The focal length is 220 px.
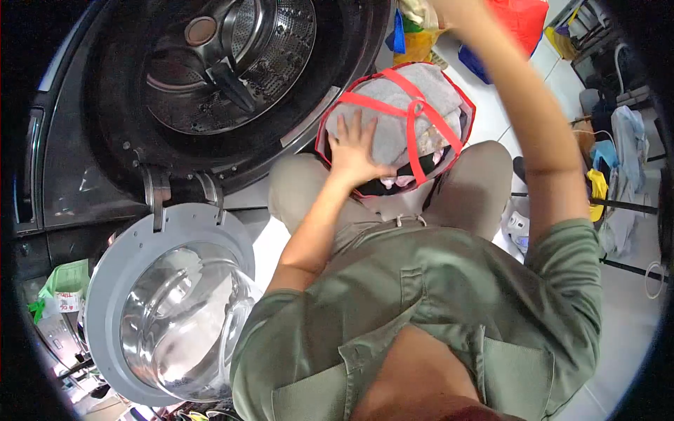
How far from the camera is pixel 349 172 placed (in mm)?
393

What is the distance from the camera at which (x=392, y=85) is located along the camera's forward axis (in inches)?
15.13

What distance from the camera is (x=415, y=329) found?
7.37 inches

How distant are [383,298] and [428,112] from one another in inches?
13.72

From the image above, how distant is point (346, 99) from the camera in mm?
423

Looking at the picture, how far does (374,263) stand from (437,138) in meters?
0.341

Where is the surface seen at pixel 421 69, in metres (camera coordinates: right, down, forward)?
(0.175, -0.343, 0.389)

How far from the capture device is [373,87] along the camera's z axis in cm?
40.7

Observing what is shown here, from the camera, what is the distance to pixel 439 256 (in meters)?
0.244

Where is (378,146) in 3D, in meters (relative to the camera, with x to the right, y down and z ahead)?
(0.063, -0.139, 0.403)

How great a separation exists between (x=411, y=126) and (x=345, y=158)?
0.141 m

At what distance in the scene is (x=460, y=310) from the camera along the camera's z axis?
0.589 ft

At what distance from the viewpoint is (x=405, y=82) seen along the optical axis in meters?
0.372

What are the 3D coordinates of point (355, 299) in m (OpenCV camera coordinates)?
(0.011, 0.089, 0.224)

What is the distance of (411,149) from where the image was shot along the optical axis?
0.402 meters
